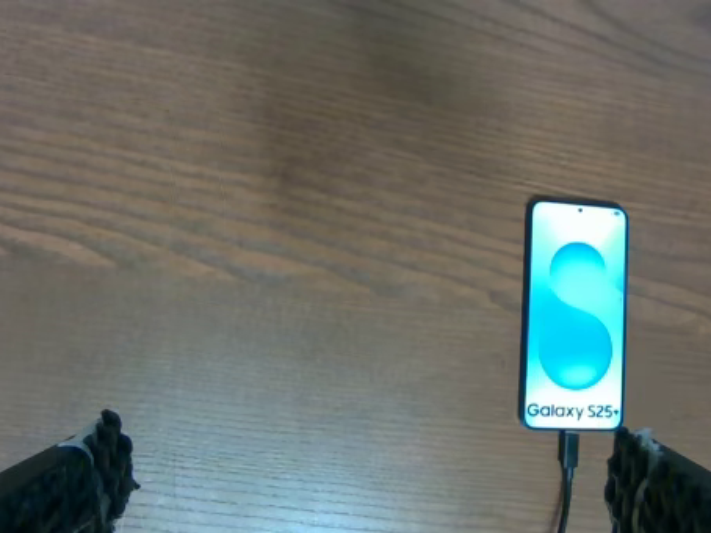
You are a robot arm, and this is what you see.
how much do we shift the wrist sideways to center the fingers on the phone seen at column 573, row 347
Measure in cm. 13.8 cm to the right.
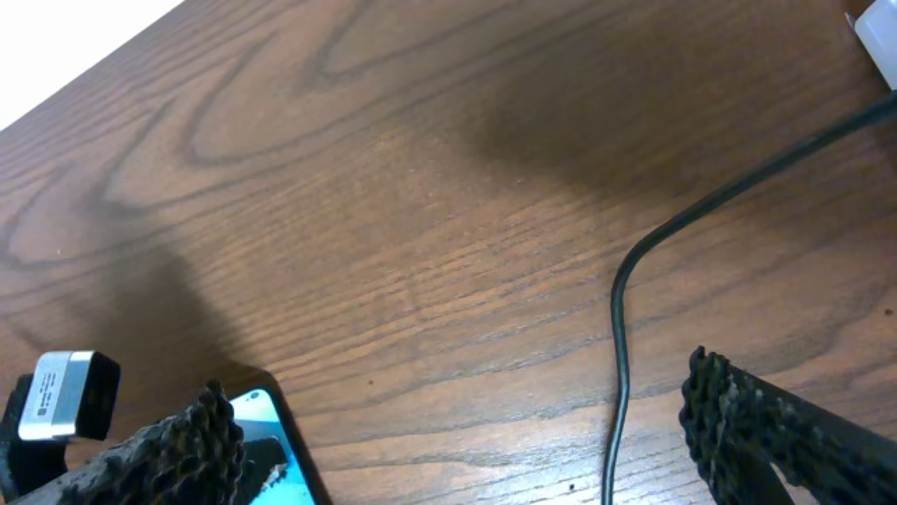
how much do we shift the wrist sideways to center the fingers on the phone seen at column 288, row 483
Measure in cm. 8.8 cm to the left.
